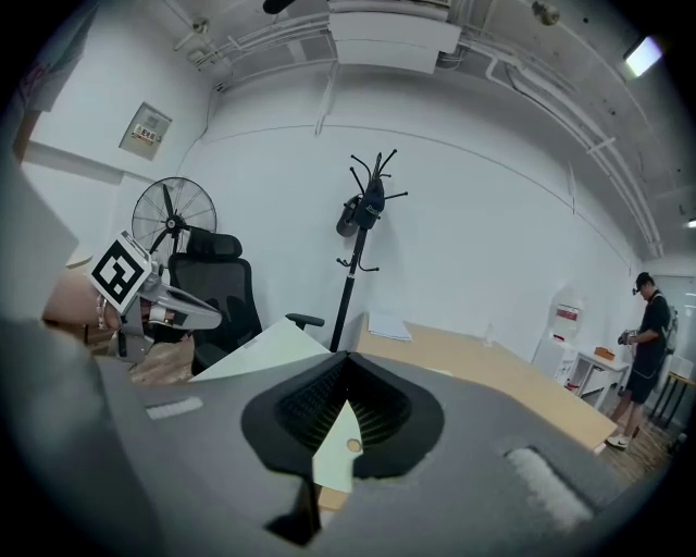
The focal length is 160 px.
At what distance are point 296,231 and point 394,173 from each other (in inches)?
31.05

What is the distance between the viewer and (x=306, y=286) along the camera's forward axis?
1125 millimetres

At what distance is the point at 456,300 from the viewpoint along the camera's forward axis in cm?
96.4

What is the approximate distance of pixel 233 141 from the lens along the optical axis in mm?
1184

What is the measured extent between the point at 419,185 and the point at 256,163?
1.329 m

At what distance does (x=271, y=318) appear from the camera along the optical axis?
1.185m

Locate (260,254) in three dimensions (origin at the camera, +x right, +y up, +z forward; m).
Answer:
(-0.667, 0.169, 1.172)

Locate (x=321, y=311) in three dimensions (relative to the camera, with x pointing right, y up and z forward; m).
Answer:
(-0.180, -0.248, 1.116)

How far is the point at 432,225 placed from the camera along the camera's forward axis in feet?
3.181

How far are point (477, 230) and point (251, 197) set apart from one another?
5.634ft

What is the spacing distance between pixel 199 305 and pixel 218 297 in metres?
0.673

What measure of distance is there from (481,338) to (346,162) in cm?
154.5

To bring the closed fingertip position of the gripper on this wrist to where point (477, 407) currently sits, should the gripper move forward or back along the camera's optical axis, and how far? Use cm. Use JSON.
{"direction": "back", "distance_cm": 6.2}

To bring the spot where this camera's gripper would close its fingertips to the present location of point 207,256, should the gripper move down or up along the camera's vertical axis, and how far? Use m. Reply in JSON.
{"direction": "up", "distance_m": 0.160}

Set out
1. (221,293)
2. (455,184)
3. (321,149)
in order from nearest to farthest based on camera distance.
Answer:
(221,293) < (455,184) < (321,149)

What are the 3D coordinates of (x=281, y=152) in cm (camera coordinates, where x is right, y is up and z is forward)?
(-54.1, 100.9, 110.6)

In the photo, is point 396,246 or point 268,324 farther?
point 268,324

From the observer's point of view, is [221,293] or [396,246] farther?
[396,246]

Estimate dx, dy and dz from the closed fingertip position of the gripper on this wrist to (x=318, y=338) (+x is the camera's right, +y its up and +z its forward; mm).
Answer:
(-204, -402, 1026)

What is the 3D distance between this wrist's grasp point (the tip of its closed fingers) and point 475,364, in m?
0.790

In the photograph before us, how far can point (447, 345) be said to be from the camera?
28.94 inches

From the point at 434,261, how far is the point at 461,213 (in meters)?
0.387

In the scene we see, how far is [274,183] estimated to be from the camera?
1125mm

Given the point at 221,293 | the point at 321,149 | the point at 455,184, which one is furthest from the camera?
the point at 321,149

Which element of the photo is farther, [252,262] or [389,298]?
[252,262]

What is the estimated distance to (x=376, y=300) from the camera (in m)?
1.051

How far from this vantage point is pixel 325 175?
1.062 meters
